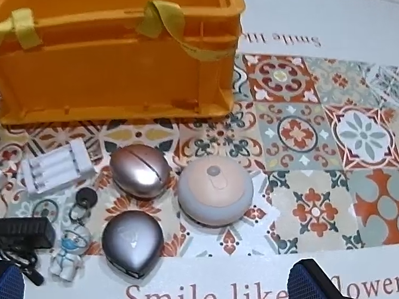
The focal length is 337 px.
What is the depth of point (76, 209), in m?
0.334
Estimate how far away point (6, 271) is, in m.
0.100
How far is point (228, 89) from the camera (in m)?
0.385
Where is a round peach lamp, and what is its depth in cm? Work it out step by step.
Pixel: (216, 193)
Edges: (176, 191), (253, 191)
Apparent size = 253 − 176 = 77 px
Actual size ≈ 7.2 cm
Distance = focal length × actual size ÷ apparent size = 337 × 7.2 ÷ 77 = 31.5 cm
